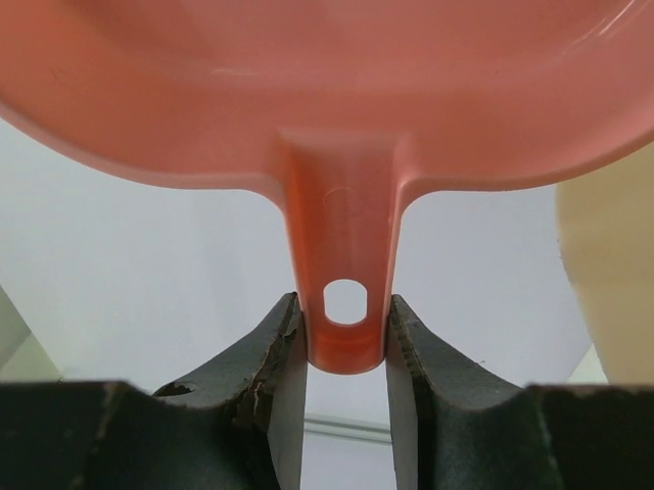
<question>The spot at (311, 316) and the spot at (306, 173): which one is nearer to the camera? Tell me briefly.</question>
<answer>The spot at (306, 173), it seems.</answer>
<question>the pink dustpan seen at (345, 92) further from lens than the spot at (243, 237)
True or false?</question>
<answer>false</answer>
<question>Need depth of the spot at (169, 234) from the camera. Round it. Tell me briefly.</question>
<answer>53 cm from the camera.</answer>
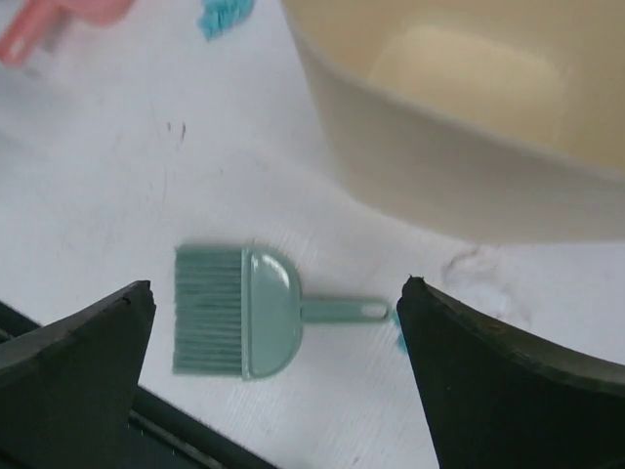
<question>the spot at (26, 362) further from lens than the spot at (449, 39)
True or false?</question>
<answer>false</answer>
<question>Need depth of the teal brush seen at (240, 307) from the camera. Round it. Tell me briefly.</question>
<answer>38 cm from the camera.</answer>
